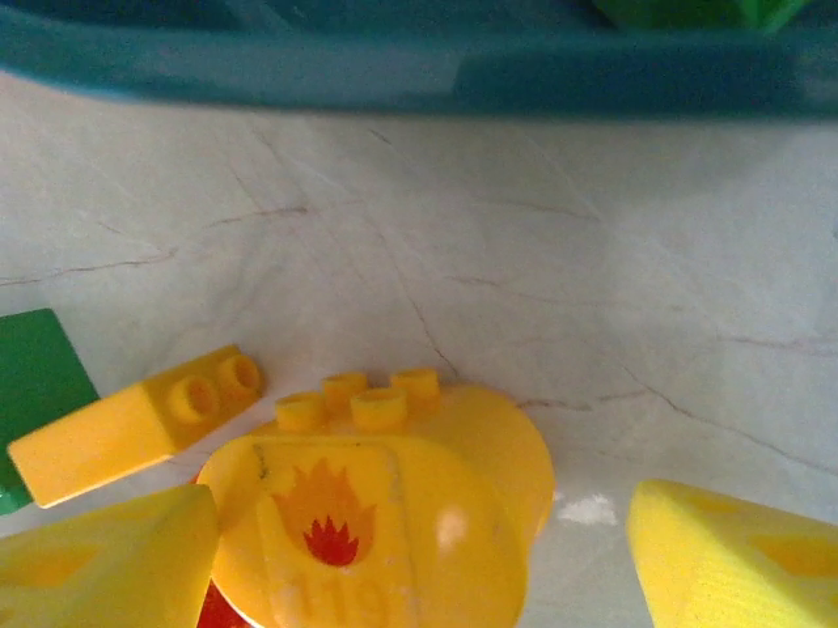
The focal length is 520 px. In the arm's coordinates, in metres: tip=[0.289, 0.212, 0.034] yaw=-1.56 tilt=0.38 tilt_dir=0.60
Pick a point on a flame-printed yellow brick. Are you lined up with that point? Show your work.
Flame-printed yellow brick: pixel (393, 484)
Spot straight below the gripper: (421, 509)
Error right in the image ≈ -0.002 m
Error up in the image ≈ 0.010 m
Image right, in the arm's axes = (cos(yaw), sin(yaw)) = (cos(-1.56), sin(-1.56)) = (0.011, -1.000)
Image up, in the arm's axes = (-sin(yaw), cos(yaw)) = (1.000, 0.011)
Move = error right * image right + error up * image up = -0.002 * (0.011, -1.000) + 0.010 * (1.000, 0.011) = (0.010, 0.002) m
New position = tip + move = (0.289, 0.212) + (0.010, 0.002) = (0.299, 0.214) m
Length of the move = sqrt(0.010^2 + 0.002^2) = 0.010 m
Lined up (within 0.02 m)? 0.010 < 0.02, so yes
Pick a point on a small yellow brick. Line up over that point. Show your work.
Small yellow brick: pixel (131, 425)
Spot straight below the gripper: (421, 509)
Error right in the image ≈ -0.054 m
Error up in the image ≈ 0.014 m
Image right, in the arm's axes = (cos(yaw), sin(yaw)) = (cos(-1.56), sin(-1.56)) = (0.011, -1.000)
Image up, in the arm's axes = (-sin(yaw), cos(yaw)) = (1.000, 0.011)
Move = error right * image right + error up * image up = -0.054 * (0.011, -1.000) + 0.014 * (1.000, 0.011) = (0.013, 0.054) m
New position = tip + move = (0.289, 0.212) + (0.013, 0.054) = (0.302, 0.266) m
Length of the move = sqrt(0.013^2 + 0.054^2) = 0.056 m
Lined up before moving (within 0.02 m)? 0.056 >= 0.02, so no
